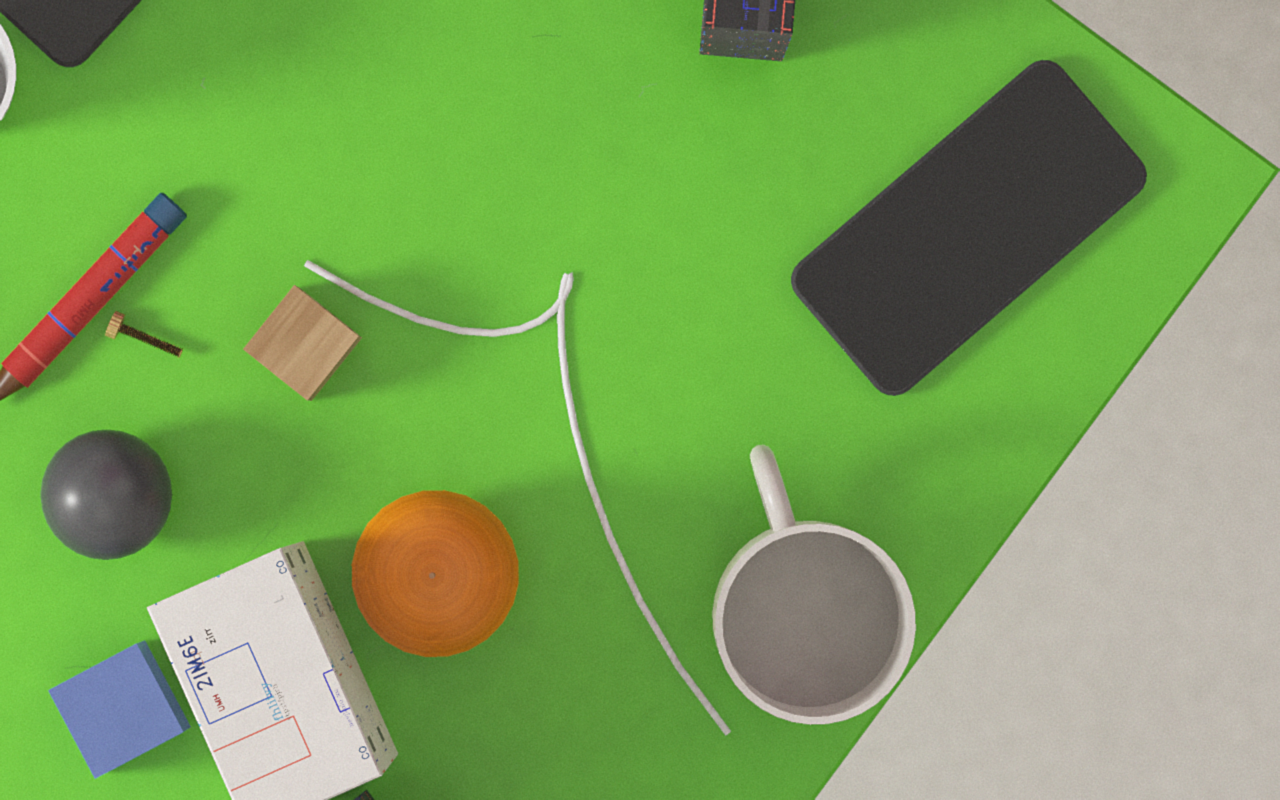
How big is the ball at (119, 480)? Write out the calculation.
Real size ≈ 5.6 cm
Edges: (60, 540), (152, 448)
Size in the image = √((152 - 60)² + (540 - 448)²) = 130 px
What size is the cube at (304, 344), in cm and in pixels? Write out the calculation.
Real size ≈ 3.7 cm
Edges: (269, 316), (335, 369)
Size in the image = √((335 - 269)² + (369 - 316)²) = 85 px
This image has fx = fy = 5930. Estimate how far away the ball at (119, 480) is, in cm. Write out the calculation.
Depth = focal length × real size / size in the image = 5930 × 5.6 / 130 = 255.4 cm
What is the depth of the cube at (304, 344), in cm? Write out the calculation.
Depth = focal length × real size / size in the image = 5930 × 3.7 / 85 = 258.1 cm
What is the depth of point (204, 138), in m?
2.598
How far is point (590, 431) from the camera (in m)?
2.598
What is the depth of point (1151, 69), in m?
3.360
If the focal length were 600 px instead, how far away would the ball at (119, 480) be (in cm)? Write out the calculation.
Depth = focal length × real size / size in the image = 600 × 5.6 / 130 = 25.8 cm
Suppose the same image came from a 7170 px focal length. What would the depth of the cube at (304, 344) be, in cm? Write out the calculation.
Depth = focal length × real size / size in the image = 7170 × 3.7 / 85 = 312.1 cm
